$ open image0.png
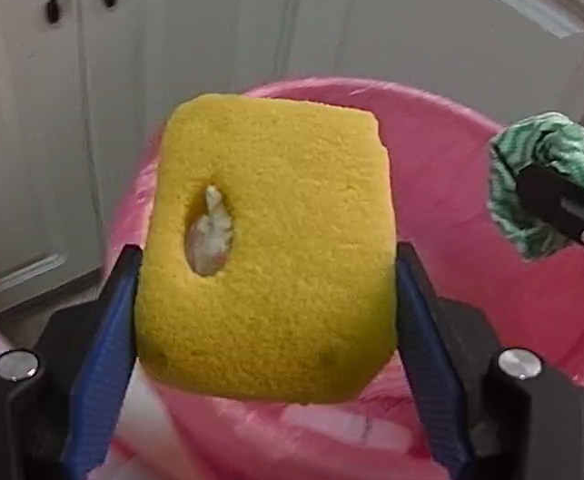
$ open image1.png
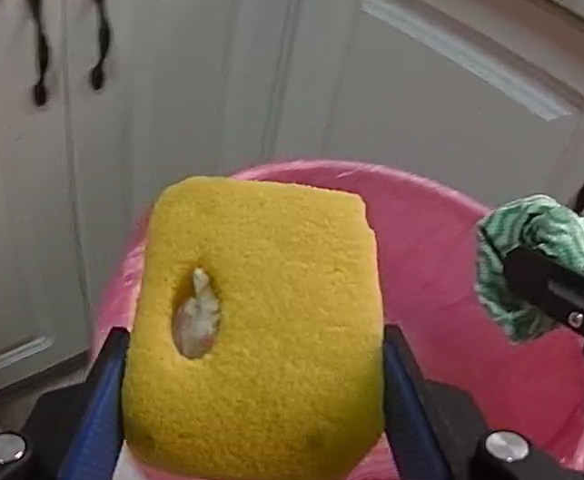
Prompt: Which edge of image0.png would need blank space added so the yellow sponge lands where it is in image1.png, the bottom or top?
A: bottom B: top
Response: B

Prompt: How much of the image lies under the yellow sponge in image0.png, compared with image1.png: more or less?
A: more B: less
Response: A

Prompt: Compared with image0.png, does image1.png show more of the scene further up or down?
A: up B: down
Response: A

